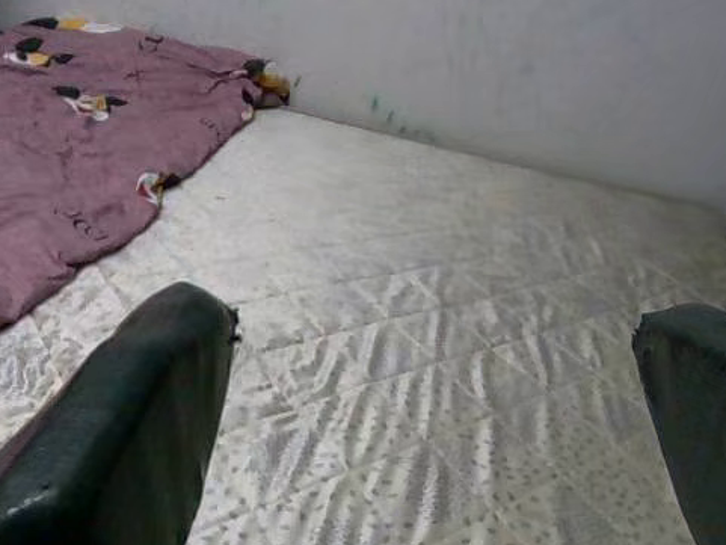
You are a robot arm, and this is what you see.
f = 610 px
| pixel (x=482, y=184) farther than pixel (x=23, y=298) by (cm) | 56.6 |
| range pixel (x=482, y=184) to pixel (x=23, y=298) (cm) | 87.3 |
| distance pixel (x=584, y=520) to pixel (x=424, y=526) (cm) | 16.5 |
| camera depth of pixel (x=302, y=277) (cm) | 86.7 |
